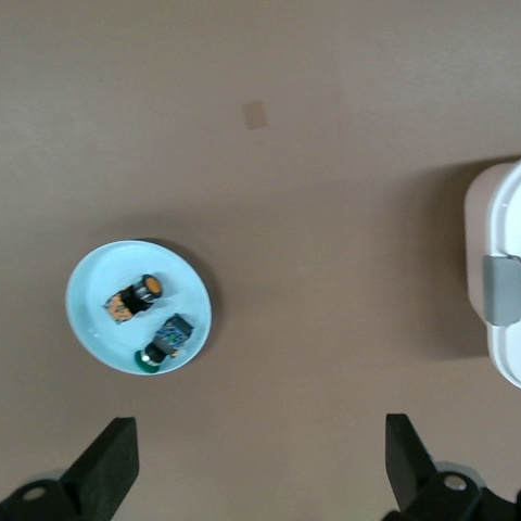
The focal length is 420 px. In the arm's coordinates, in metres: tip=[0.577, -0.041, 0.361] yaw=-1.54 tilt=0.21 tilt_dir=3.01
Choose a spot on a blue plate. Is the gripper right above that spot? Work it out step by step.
Blue plate: at (110, 268)
Spot straight below the gripper: (293, 226)
Gap right in the image ~ -0.237 m
Gap up in the image ~ -0.052 m
Image right, in the arm's axes = (cos(yaw), sin(yaw)) = (cos(-1.54), sin(-1.54)) = (0.031, -1.000)
Image up, in the arm's axes = (-sin(yaw), cos(yaw)) = (1.000, 0.031)
Move = gap right * image right + gap up * image up = -0.237 * (0.031, -1.000) + (-0.052) * (1.000, 0.031) = (-0.059, 0.235) m
Target = tip + move = (0.577, -0.041) + (-0.059, 0.235) = (0.518, 0.194) m
Distance to move = sqrt((-0.059)**2 + 0.235**2) = 0.242 m
Lined up (within 0.02 m)? 0.242 >= 0.02, so no
